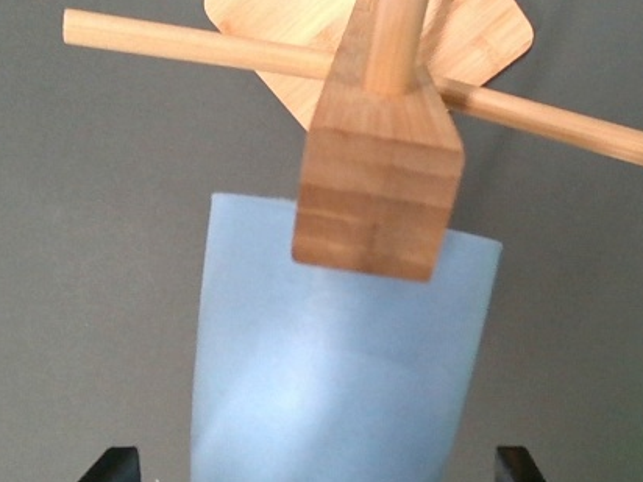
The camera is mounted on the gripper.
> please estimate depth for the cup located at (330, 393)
Depth: 5.1 in.
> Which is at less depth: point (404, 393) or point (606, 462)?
Going with point (404, 393).
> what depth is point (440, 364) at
I'd estimate 5.4 in.
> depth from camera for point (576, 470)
Roughly 22.0 in from the viewpoint.
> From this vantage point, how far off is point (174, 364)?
Roughly 21.2 in from the viewpoint.
